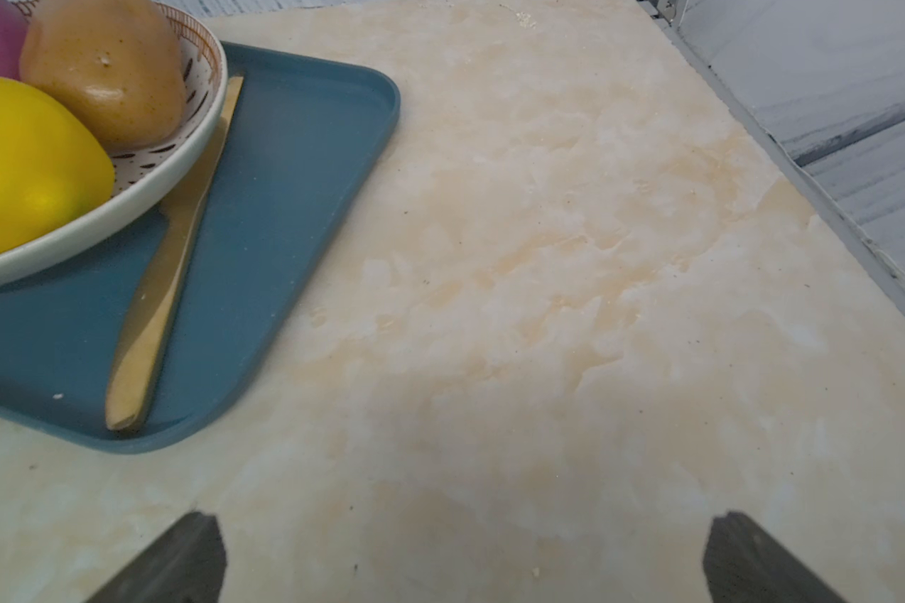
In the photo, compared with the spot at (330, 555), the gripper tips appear higher.
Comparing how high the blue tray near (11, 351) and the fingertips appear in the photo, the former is higher.
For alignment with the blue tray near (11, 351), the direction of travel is left.
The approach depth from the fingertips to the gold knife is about 8.9 centimeters.
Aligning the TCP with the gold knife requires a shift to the left.
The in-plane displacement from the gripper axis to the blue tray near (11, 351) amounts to 17.8 centimeters to the left and 2.7 centimeters down.
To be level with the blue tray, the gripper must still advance 8.0 centimeters.
